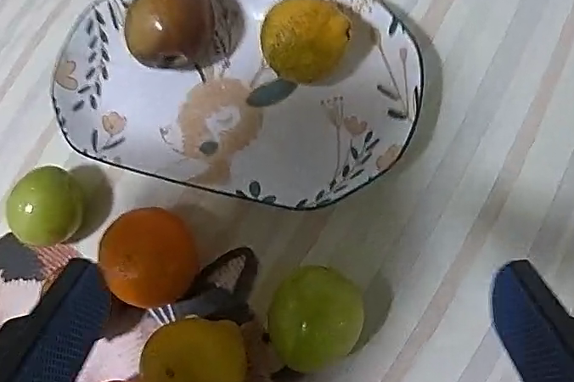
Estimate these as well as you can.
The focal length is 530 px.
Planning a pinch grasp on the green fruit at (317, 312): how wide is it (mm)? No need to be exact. 54 millimeters.
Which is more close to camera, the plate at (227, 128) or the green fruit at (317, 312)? The green fruit.
